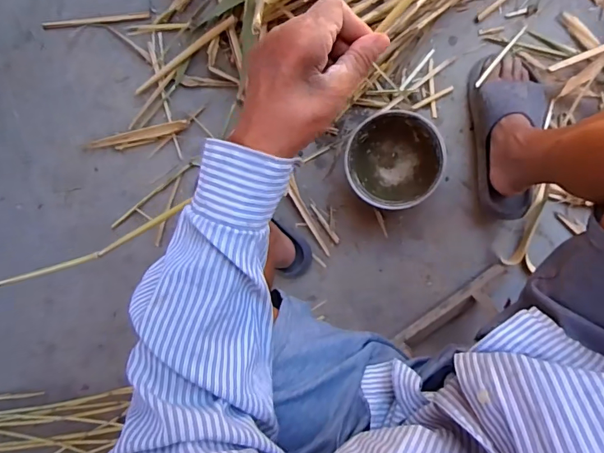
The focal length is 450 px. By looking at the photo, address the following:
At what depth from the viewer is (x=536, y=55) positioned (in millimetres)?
740

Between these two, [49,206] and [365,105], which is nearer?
[365,105]

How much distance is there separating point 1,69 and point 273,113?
0.916m

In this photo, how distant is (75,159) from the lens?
0.922 metres

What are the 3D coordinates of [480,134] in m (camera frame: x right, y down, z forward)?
(0.299, -0.155, 0.744)

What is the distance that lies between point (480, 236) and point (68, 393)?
935 millimetres

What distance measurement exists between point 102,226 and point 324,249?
1.598 ft

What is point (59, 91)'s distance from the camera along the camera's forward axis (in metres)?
0.906

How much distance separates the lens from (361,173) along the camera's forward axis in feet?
2.617

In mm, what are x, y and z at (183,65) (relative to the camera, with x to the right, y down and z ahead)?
(-227, -309, 845)

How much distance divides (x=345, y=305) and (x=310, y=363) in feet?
1.387

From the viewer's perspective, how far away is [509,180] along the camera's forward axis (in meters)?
0.680

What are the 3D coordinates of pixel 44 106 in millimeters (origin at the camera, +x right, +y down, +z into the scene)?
(-541, -253, 924)

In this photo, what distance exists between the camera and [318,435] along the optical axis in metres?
0.443

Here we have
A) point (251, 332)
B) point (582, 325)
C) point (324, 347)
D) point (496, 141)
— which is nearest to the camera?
point (251, 332)

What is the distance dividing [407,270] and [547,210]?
26.3 cm

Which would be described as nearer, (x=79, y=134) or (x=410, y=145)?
(x=410, y=145)

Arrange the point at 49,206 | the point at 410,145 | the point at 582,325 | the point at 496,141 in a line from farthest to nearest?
1. the point at 49,206
2. the point at 410,145
3. the point at 496,141
4. the point at 582,325

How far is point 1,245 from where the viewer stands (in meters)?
0.992

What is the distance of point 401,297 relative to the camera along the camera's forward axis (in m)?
0.844

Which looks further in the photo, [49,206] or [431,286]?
[49,206]

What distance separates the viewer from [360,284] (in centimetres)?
86.3

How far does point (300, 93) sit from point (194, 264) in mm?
144
